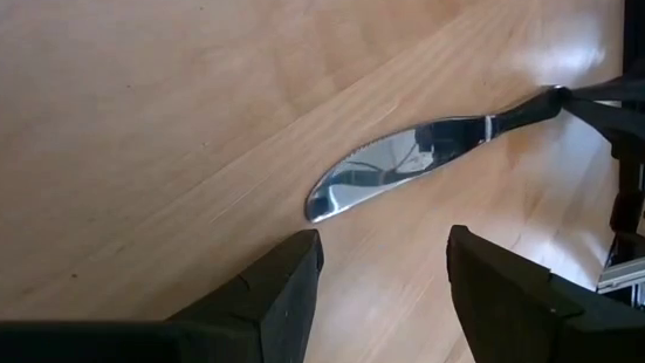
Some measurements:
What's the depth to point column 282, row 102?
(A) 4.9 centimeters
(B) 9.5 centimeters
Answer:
B
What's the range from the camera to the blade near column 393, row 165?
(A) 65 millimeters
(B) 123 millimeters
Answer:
B
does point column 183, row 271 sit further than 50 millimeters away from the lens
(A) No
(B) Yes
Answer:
B
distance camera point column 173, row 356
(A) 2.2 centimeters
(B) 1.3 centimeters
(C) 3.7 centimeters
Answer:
C
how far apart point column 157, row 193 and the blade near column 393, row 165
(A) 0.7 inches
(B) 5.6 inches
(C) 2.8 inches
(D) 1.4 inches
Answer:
C
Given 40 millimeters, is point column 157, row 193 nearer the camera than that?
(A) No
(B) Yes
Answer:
A
